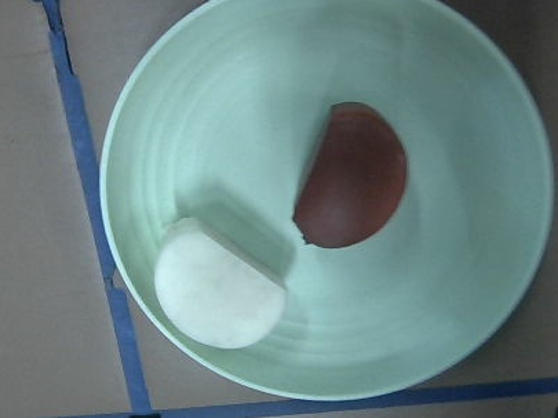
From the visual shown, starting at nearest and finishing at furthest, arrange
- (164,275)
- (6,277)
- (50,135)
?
1. (164,275)
2. (50,135)
3. (6,277)

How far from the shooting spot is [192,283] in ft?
0.914

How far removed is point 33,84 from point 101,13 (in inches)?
1.83

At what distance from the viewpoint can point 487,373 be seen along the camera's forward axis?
33.8 centimetres

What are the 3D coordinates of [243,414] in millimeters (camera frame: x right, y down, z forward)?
(-19, 112, 351)

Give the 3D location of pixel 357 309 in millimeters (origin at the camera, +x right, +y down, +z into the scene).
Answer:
(40, 51, 321)

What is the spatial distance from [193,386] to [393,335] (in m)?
0.111

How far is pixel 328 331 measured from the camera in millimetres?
324

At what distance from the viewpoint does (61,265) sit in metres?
0.326

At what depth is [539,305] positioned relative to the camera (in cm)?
32.4

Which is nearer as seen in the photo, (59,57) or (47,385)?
(59,57)

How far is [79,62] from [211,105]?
0.063 m

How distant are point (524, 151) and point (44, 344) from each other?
25.8 cm

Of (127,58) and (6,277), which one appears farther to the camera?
(6,277)

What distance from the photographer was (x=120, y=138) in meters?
0.276

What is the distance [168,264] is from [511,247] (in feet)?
0.514

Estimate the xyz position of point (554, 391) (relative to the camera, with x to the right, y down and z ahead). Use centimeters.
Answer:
(14.8, 9.8, 34.0)

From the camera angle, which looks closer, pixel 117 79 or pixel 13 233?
pixel 117 79

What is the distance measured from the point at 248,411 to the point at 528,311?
0.519 feet

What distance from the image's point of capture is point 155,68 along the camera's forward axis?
0.881ft

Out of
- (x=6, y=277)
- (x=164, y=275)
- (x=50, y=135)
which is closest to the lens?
(x=164, y=275)

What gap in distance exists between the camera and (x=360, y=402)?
0.346m

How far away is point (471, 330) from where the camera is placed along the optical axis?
305 millimetres
